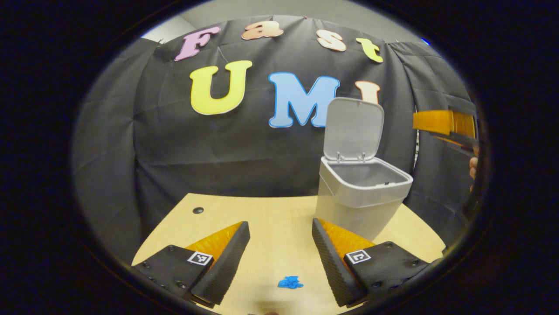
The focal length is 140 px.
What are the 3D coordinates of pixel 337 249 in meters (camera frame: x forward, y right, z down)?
(0.078, 0.043, 0.075)

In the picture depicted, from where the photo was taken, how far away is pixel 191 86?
0.54 metres

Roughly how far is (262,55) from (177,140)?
0.70m

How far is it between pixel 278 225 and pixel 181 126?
72.2cm

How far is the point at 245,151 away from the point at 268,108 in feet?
0.87

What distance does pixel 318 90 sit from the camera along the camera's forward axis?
0.63m

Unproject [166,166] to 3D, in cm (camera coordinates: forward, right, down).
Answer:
(64.0, -68.7, 3.8)

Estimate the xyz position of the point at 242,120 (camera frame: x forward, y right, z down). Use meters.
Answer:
(0.638, -0.183, -0.223)

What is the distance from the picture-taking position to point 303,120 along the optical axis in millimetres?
671

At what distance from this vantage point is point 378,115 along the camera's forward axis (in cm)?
34.6

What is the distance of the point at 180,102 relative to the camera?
0.55 m

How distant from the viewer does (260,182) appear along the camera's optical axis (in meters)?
0.74

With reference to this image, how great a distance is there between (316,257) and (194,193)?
754mm

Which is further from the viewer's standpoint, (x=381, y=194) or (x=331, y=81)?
(x=331, y=81)

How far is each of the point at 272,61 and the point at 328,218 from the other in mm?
818

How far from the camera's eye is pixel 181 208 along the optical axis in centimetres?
50.0

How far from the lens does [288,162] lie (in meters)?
0.72

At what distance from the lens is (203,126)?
0.62 metres

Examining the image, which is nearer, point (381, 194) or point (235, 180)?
point (381, 194)

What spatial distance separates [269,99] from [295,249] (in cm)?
71.7
